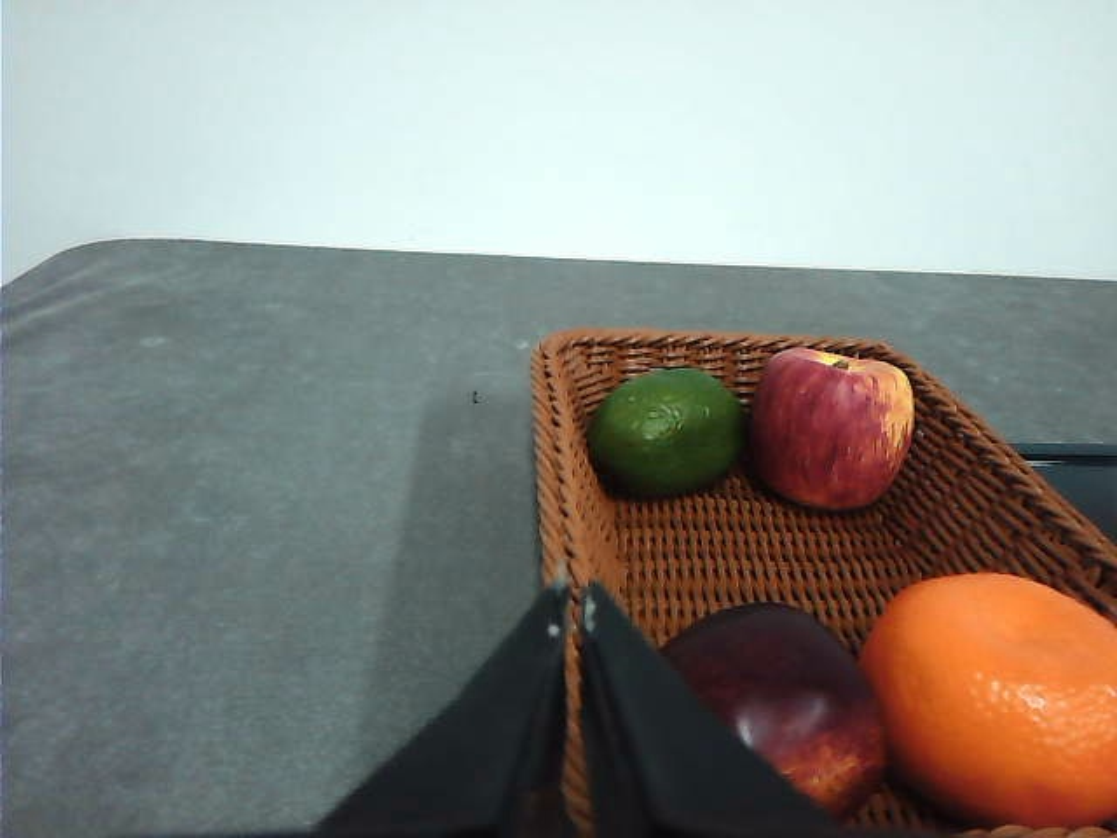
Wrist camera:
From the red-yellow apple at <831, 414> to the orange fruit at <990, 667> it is 142 mm.
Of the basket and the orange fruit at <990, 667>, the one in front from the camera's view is the orange fruit.
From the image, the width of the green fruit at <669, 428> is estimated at 72 mm.
